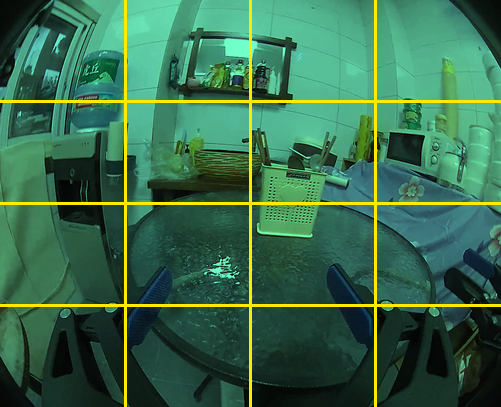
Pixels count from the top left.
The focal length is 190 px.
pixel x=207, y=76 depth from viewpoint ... 1.053 meters
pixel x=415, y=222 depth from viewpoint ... 0.619 meters
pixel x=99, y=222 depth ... 0.671 meters
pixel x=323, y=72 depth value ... 1.181 meters
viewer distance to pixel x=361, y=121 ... 1.178 meters
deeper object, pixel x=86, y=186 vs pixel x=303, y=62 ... Pixel x=303, y=62
